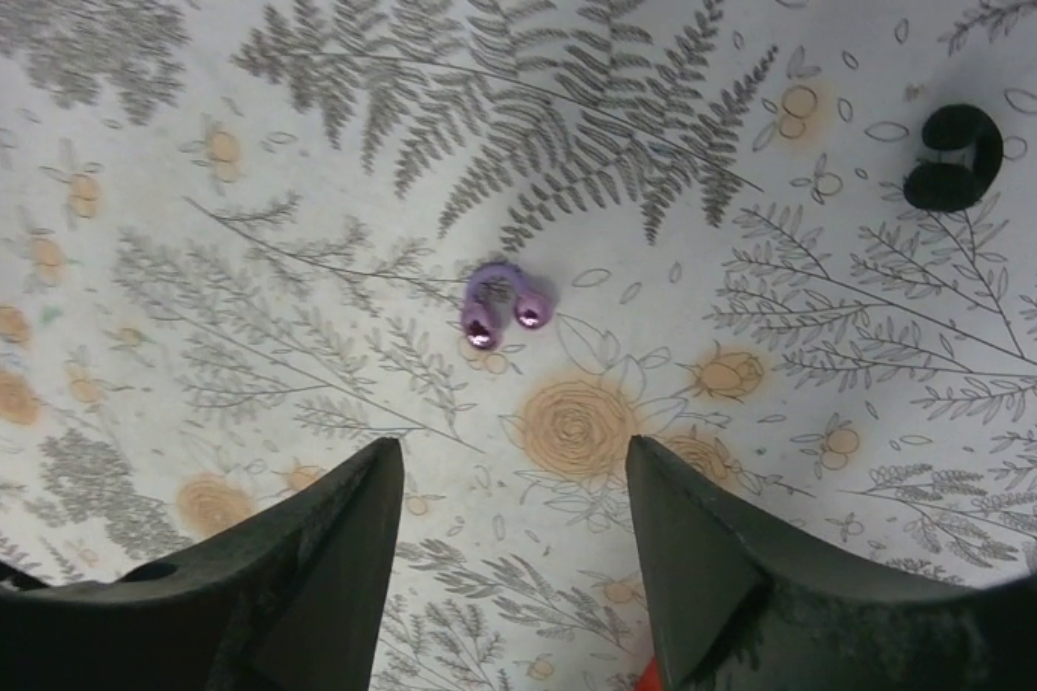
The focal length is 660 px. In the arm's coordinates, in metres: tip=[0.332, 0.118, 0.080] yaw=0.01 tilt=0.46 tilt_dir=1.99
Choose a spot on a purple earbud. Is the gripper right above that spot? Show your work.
Purple earbud: at (535, 309)
Going straight down, the gripper lands at: (561, 323)
Offset right in the image ≈ -0.007 m
Offset up in the image ≈ 0.007 m
Image right, in the arm's axes = (cos(yaw), sin(yaw)) = (cos(0.01), sin(0.01)) = (1.000, 0.010)
Image up, in the arm's axes = (-sin(yaw), cos(yaw)) = (-0.010, 1.000)
Move = offset right × image right + offset up × image up = -0.007 × (1.000, 0.010) + 0.007 × (-0.010, 1.000) = (-0.007, 0.007) m
New position = tip + move = (0.332, 0.118) + (-0.007, 0.007) = (0.325, 0.125) m
Length of the move = √((-0.007)² + 0.007²) = 0.010 m
Lined up (within 0.02 m)? 0.010 < 0.02, so yes
